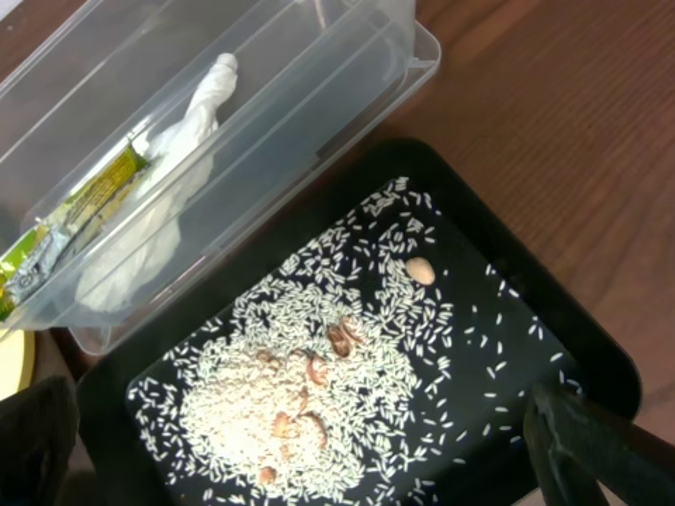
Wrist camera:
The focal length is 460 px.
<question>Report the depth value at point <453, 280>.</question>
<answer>Its depth is about 11.1 inches.</answer>
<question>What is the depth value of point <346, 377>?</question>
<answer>11.0 inches, roughly.</answer>
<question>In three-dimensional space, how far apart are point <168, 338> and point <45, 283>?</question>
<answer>Around 3.7 inches.</answer>
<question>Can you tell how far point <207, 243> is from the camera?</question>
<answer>It's about 11.9 inches away.</answer>
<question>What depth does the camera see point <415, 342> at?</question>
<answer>10.9 inches or so.</answer>
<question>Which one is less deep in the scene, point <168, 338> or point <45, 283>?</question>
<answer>Point <45, 283>, I think.</answer>
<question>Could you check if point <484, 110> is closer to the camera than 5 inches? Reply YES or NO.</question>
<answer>NO</answer>
